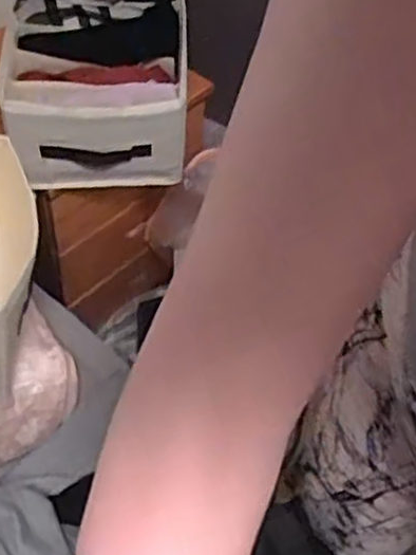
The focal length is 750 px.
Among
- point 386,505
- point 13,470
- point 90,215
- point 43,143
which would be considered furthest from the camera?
point 90,215

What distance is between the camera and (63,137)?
1039 mm

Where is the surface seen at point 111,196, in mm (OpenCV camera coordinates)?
(-168, -142, 1291)

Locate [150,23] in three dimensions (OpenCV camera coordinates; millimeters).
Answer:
(-92, -402, 1170)

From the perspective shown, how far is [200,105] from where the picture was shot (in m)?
1.35

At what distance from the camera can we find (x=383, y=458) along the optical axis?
2.273 ft

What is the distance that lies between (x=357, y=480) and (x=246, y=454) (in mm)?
408

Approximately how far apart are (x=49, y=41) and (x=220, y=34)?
360 mm

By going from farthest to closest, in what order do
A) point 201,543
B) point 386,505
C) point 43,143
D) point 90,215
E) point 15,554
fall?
1. point 90,215
2. point 43,143
3. point 386,505
4. point 15,554
5. point 201,543

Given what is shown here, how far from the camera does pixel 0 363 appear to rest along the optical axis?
2.373 feet

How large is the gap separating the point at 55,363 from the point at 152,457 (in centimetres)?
54.3

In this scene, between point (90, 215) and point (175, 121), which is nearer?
point (175, 121)

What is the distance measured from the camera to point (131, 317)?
1.60m

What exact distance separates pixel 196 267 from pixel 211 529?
119mm

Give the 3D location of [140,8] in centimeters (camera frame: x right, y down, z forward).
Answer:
(-10.7, -42.7, 117.2)

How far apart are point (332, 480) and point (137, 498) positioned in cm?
46.1

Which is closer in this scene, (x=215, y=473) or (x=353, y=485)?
(x=215, y=473)

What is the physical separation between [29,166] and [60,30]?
241 mm

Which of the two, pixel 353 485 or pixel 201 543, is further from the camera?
pixel 353 485

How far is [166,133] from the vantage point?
1075mm

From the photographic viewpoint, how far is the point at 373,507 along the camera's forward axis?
2.468 ft

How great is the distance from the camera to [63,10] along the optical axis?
3.793 feet

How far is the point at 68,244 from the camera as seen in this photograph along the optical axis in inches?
50.63
